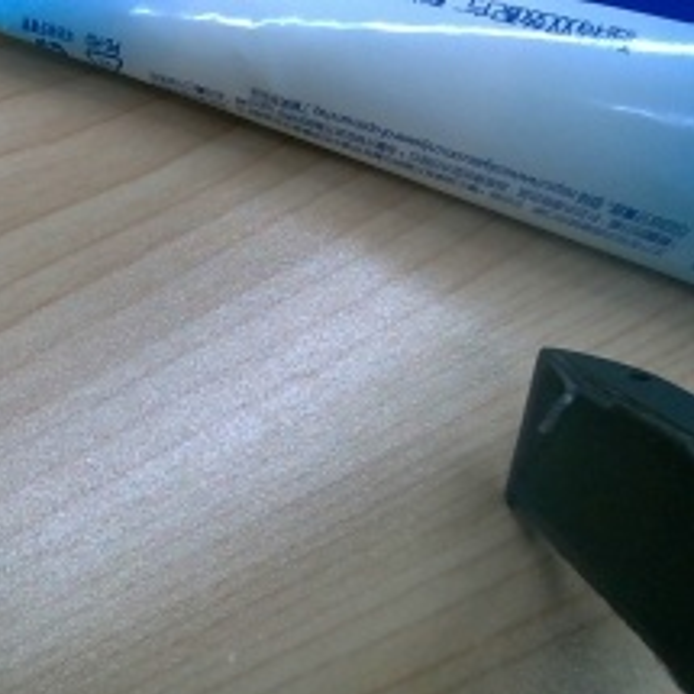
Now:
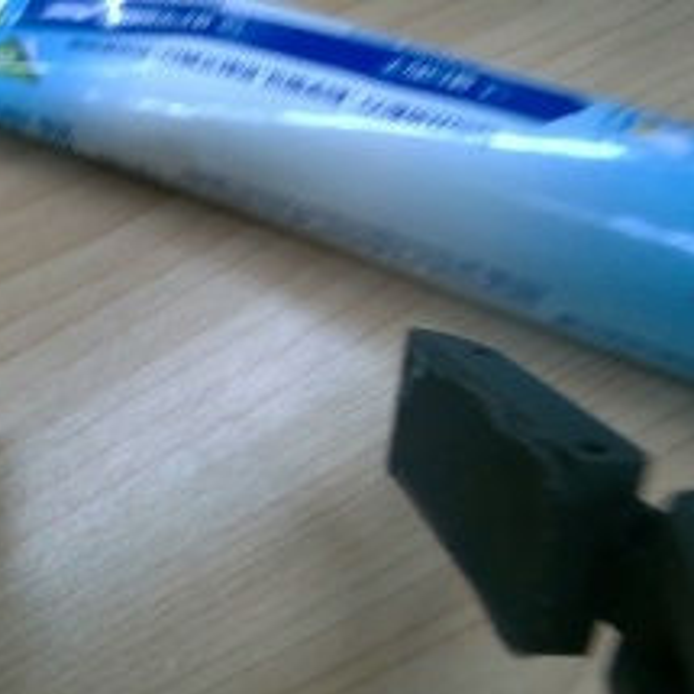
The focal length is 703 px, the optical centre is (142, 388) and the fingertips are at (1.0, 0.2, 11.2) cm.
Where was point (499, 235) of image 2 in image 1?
[632, 162]
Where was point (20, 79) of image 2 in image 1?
out of view
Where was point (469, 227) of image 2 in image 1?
[595, 152]
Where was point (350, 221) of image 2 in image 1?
[445, 149]
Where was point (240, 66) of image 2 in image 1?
out of view
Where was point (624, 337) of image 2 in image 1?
out of view
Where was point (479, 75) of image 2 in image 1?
out of view
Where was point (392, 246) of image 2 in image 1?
[493, 180]
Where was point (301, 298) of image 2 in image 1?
[382, 242]
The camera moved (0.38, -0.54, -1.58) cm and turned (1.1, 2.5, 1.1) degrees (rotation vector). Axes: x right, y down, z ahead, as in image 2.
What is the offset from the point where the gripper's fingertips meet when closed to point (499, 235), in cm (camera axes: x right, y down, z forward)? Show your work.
Match in image 1: (632, 162)
Lens distortion: small
Without the rotation = (632, 162) rotated by (-1.1, -2.5, -1.1) degrees = (581, 174)
Disparity in x = 581 - 499 = 82 px
Pixels from centre = 581 - 142 = 439 px
Depth = (focal length × move right - pixels from centre × move ahead) / disparity = (703 × 0.38 - 439 × (-1.58)) / 82 = (267.14 - (-693.62)) / 82 = 960.76 / 82 = 11.7 cm
Right of the camera = (x - centre x) × depth / focal length = (499 - 142) × 11.7 / 703 = 5.9 cm
Down from the camera = (y - centre y) × depth / focal length = (235 - 388) × 11.7 / 703 = -2.5 cm
From the fingertips = (right, down, depth) - fingertips = (5.9, -2.5, 11.7) - (1.0, 0.2, 11.2) = (4.9, -2.7, 0.5) cm
Is that point where the fingertips would close? no
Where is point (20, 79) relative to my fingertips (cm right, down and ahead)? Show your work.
Match in image 1: out of view, so can't triangulate
Depth ≈ 13.4 cm
Right of the camera = (x - centre x) × depth / focal length = (20 - 142) × 13.4 / 703 = -2.3 cm
Down from the camera = (y - centre y) × depth / focal length = (79 - 388) × 13.4 / 703 = -5.9 cm
From the fingertips = (right, down, depth) - fingertips = (-2.3, -5.9, 13.4) - (1.0, 0.2, 11.2) = (-3.3, -6.1, 2.2) cm
Is that point where the fingertips would close? no
